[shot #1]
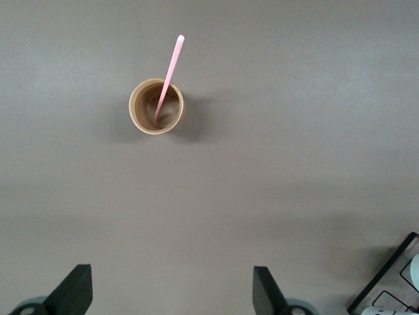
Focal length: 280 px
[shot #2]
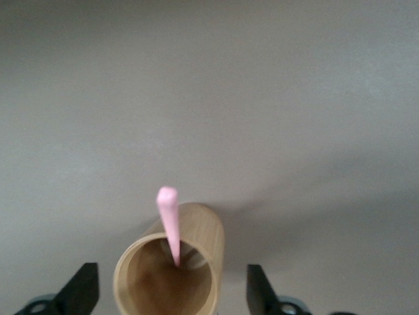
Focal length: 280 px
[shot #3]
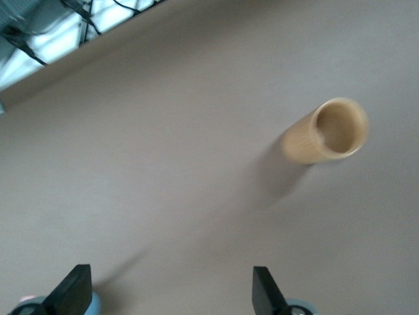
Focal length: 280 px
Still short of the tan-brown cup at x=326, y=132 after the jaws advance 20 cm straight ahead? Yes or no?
Yes.
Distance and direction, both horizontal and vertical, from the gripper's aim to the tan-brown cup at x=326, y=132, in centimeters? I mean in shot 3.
right: 24.8 / up: 9.2
